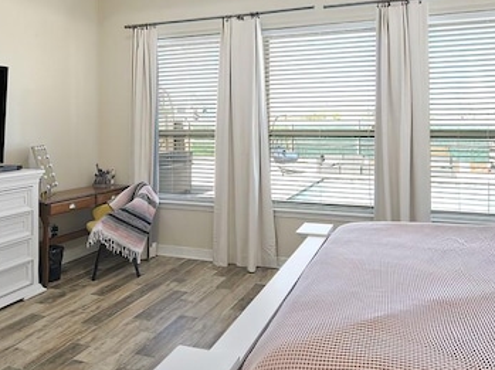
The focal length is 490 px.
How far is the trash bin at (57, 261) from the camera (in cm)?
411.5
